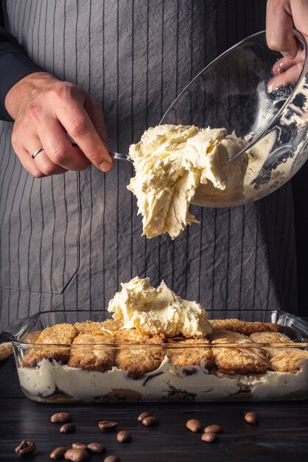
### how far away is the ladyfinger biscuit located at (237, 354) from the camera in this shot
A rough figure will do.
41 inches

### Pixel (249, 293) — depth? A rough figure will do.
52 inches

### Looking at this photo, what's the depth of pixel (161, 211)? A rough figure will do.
43 inches

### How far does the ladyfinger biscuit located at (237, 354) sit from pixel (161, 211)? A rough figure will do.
7 inches

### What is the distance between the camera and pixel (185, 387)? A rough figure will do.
41 inches

